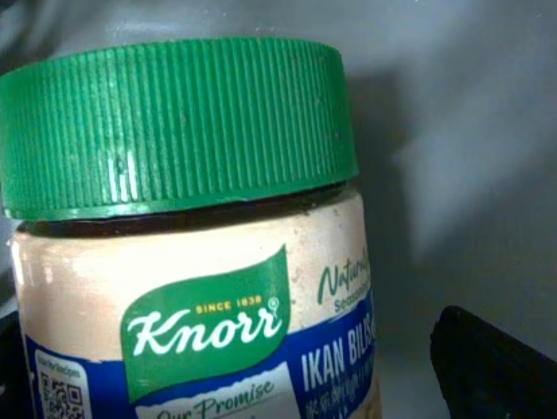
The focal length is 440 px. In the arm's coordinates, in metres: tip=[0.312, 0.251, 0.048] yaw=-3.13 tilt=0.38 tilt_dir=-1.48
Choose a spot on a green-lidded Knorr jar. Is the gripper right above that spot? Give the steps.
Green-lidded Knorr jar: pixel (194, 286)
Where the gripper would land: (233, 331)
Error right in the image ≈ -0.005 m
Error up in the image ≈ 0.021 m
Image right, in the arm's axes = (cos(yaw), sin(yaw)) = (cos(-3.13), sin(-3.13)) = (-1.000, -0.012)
Image up, in the arm's axes = (-sin(yaw), cos(yaw)) = (0.012, -1.000)
Move = error right × image right + error up × image up = -0.005 × (-1.000, -0.012) + 0.021 × (0.012, -1.000) = (0.005, -0.021) m
Target = tip + move = (0.312, 0.251) + (0.005, -0.021) = (0.317, 0.230) m
Length of the move = √(0.005² + (-0.021)²) = 0.022 m
Lined up (within 0.02 m)? 0.022 ≥ 0.02, so no
